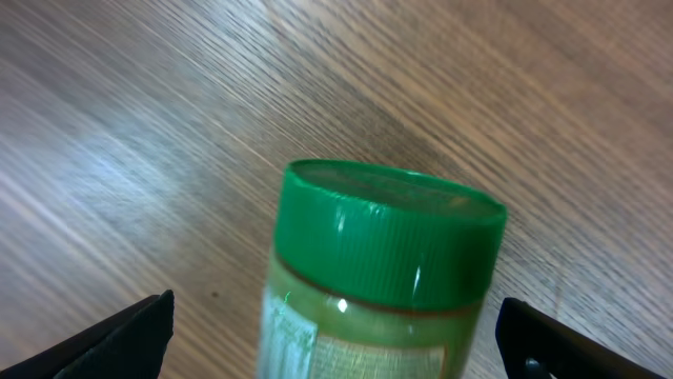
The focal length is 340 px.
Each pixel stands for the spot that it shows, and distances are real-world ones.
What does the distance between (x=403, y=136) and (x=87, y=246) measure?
0.519 feet

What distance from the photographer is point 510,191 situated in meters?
0.132

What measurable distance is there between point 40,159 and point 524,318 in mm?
204

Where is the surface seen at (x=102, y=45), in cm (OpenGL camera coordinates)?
(-9.8, 6.1, -14.3)

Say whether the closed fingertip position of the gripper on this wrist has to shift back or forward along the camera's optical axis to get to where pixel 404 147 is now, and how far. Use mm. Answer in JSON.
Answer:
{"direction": "forward", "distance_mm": 40}

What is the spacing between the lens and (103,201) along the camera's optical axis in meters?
0.158

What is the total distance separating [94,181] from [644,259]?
234 mm

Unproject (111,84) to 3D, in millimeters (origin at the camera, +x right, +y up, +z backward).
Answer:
(-95, 45, -146)

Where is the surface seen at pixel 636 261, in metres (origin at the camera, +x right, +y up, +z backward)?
(0.118, -0.028, -0.131)

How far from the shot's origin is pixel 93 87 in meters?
0.147

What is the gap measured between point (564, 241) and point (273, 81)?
13.1 centimetres

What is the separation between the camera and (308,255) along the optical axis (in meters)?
0.086

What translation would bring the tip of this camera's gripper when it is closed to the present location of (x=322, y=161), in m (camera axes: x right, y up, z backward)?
(-0.004, 0.046, -0.043)

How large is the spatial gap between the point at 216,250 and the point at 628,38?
17.9 cm

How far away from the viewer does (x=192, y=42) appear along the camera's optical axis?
0.137 meters

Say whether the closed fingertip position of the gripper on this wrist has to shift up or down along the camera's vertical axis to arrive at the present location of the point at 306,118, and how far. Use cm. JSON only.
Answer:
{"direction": "up", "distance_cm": 6.3}

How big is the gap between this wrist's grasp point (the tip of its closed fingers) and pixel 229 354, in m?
0.099

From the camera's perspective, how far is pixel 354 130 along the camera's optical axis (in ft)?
0.445

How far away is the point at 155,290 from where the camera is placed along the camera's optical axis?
0.164 m

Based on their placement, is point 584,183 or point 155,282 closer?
point 584,183

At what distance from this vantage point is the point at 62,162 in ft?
0.515

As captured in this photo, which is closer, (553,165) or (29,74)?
(553,165)

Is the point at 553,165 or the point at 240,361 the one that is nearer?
the point at 553,165

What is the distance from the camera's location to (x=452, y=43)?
124 mm

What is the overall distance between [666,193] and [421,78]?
100 mm
